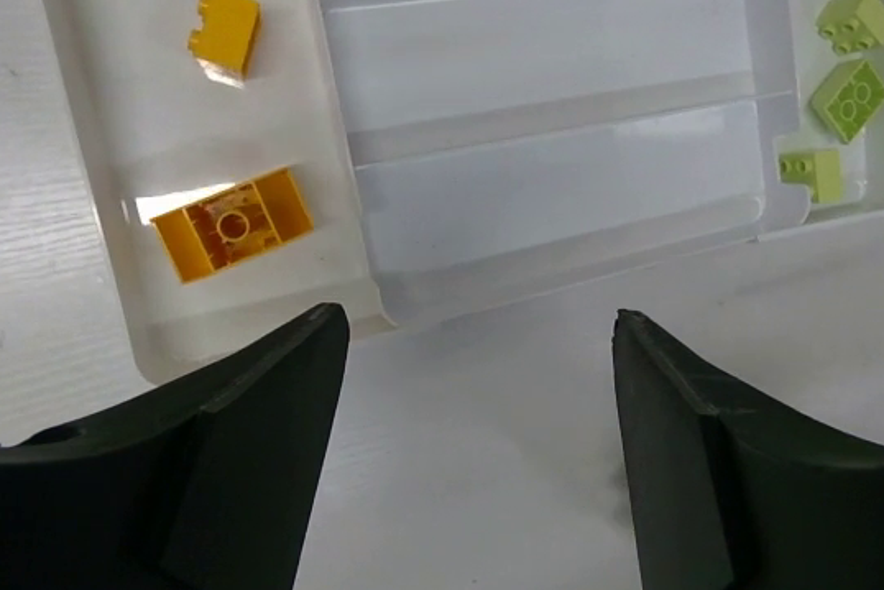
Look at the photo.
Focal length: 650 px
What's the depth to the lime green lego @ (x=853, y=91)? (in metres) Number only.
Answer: 0.409
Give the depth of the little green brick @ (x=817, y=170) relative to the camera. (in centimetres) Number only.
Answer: 39.3
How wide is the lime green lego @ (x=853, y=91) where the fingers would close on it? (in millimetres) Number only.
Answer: 39
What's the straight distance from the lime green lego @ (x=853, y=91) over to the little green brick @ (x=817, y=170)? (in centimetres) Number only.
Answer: 6.3
